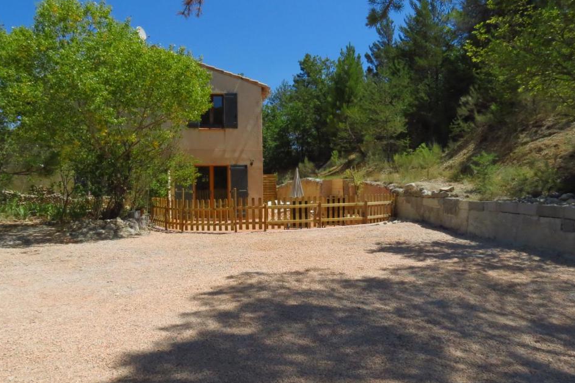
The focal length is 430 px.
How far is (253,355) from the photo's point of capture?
323 cm

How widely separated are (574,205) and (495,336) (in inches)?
186

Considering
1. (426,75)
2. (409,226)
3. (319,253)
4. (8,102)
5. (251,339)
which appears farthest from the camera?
(426,75)

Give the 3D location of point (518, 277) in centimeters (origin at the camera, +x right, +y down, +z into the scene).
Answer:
(303, 113, 569)

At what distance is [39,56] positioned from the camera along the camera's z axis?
9402mm

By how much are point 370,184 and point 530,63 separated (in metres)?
7.83

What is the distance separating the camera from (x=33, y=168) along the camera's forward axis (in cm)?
1107

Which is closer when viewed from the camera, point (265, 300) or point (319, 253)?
point (265, 300)

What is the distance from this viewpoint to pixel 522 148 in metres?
13.3

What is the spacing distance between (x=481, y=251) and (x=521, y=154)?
6.85 m

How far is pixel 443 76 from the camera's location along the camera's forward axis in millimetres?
21501

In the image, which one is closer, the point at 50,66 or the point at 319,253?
the point at 319,253

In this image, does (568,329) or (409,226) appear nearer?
(568,329)

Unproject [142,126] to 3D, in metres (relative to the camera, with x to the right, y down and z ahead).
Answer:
(-3.48, -1.55, 10.15)

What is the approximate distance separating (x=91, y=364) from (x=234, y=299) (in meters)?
1.85

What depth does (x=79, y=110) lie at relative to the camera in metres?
8.85

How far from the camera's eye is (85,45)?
9.41m

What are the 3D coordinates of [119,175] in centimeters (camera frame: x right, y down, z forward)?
(-418, -39, 1054)

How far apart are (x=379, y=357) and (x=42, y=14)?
10456mm

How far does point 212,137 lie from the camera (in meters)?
14.7

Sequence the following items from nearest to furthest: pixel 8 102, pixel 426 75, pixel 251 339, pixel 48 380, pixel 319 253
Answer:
pixel 48 380 → pixel 251 339 → pixel 319 253 → pixel 8 102 → pixel 426 75

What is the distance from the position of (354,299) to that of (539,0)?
12901 millimetres

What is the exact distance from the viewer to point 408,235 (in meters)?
9.39
